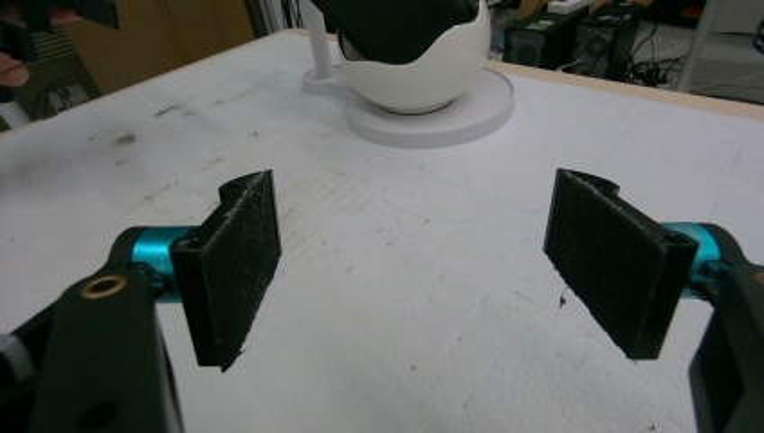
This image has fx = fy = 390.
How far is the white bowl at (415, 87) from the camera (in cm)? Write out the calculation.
Physical span ≈ 12.0 cm
Edges: (351, 86), (488, 46)
Span in the image = √((488 − 351)² + (86 − 46)²) = 143 px
Depth = focal length × physical span / span in the image = 390 × 12.0 / 143 = 32.7 cm
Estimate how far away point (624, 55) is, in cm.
156.5
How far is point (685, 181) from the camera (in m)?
0.262
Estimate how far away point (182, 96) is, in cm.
51.4
